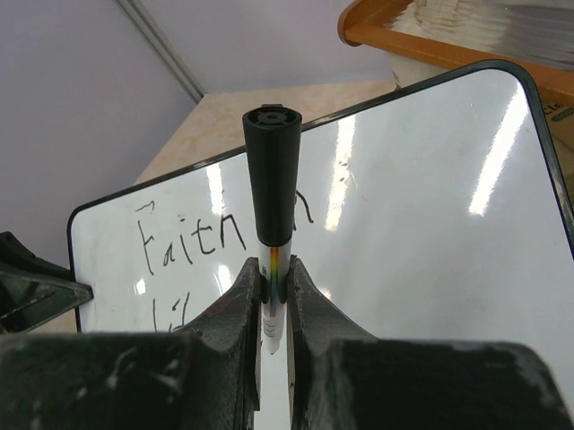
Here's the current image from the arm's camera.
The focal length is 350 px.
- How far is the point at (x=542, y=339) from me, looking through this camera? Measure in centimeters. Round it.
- Roughly 19 cm from the viewpoint.
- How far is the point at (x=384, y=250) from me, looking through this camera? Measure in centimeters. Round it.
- Roughly 23 cm from the viewpoint.
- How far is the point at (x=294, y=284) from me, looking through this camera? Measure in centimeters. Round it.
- Roughly 11 cm from the viewpoint.
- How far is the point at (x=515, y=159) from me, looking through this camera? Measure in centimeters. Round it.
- Roughly 20 cm from the viewpoint.
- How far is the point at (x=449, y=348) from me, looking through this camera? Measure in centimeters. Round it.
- Roughly 3 cm from the viewpoint.
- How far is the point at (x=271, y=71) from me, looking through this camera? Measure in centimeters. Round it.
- Roughly 70 cm from the viewpoint.
